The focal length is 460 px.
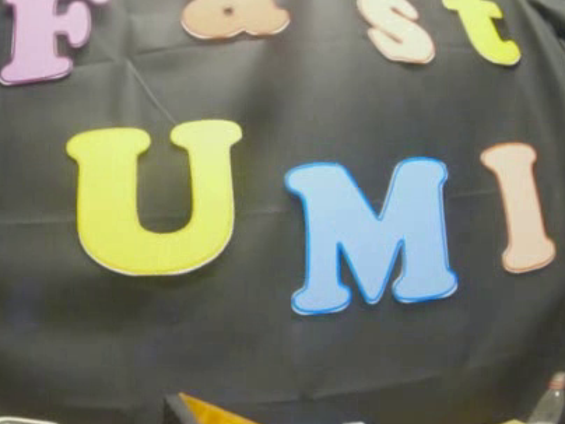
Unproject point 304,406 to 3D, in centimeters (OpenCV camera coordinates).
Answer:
(7.0, 35.1, 69.2)

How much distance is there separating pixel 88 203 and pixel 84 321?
0.26 m

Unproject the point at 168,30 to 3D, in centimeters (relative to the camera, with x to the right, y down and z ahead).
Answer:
(-24.4, -51.3, 101.6)

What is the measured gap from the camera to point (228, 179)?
86.4cm

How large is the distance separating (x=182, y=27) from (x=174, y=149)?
1.323 feet

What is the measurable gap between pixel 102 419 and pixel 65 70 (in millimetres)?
886

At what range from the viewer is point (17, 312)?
0.69m

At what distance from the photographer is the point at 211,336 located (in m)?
0.77

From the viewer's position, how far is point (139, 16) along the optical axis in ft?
3.37

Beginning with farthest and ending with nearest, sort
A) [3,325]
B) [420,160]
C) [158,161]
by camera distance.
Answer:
[420,160] → [158,161] → [3,325]

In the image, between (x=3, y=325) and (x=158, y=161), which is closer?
(x=3, y=325)

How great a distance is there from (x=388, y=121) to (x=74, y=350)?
0.85 metres

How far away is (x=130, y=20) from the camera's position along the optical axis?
1.02m

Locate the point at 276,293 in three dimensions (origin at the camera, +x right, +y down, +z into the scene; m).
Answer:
(-0.005, 0.164, 0.818)

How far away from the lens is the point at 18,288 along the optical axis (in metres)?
0.70

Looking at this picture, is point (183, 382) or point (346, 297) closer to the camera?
point (183, 382)

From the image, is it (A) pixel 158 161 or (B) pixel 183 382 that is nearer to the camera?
(B) pixel 183 382

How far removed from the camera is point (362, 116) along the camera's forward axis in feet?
3.26

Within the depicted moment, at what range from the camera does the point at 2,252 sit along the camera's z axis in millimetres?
719

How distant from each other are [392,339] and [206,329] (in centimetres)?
37.3

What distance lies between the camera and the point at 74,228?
76.9 cm

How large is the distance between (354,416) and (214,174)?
1.813 ft

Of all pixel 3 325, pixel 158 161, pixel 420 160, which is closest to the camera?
pixel 3 325
